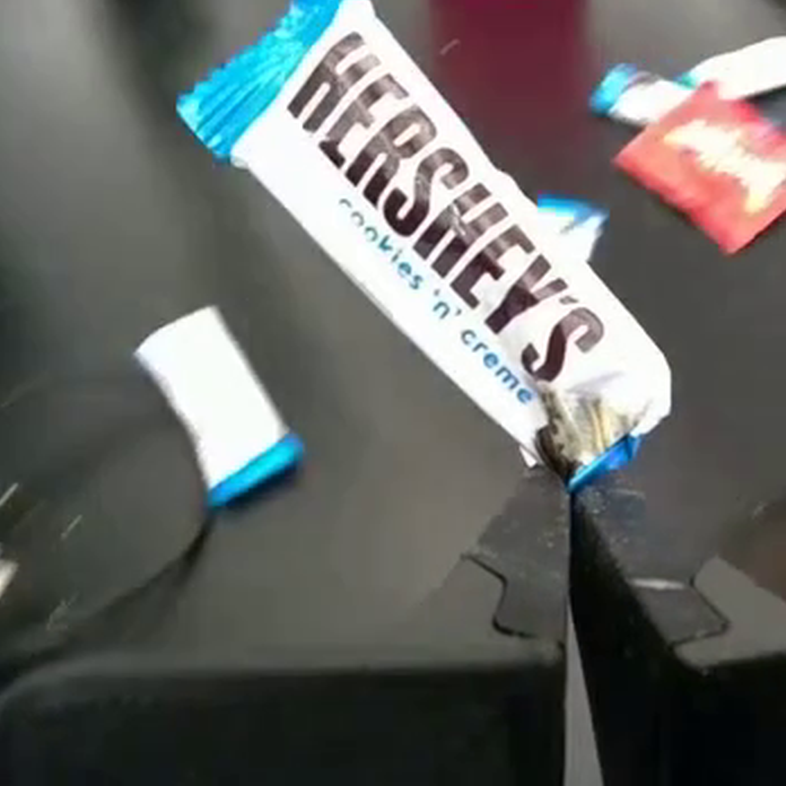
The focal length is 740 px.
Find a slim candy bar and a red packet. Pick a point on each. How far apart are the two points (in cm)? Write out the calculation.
Slim candy bar: pixel (324, 111), depth ≈ 9.7 cm
Red packet: pixel (714, 156), depth ≈ 38.3 cm
Gap across the image ≈ 15.7 cm
Depth gap = 38.3 - 9.7 = 28.6 cm
Total distance = √(gap across the image² + depth gap²) = √(15.7² + 28.6²) = 32.6 cm
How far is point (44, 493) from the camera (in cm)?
27.8
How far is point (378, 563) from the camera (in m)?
0.274
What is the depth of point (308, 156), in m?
0.097
